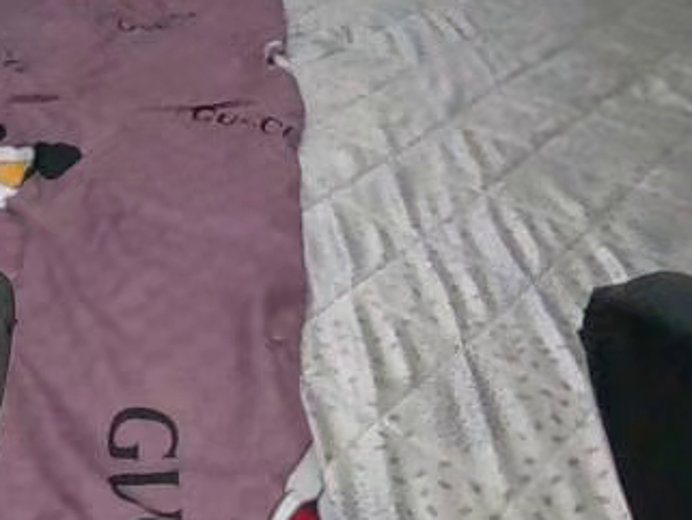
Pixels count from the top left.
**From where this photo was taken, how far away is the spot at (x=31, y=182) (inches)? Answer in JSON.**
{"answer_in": 29.1}

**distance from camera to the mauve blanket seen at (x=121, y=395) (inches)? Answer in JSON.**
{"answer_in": 21.5}

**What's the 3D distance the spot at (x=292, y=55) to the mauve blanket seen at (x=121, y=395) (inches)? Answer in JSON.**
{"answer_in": 22.8}

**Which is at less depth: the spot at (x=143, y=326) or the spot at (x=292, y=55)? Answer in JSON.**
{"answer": "spot at (x=143, y=326)"}

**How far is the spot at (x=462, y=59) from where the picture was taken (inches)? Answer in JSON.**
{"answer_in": 41.1}

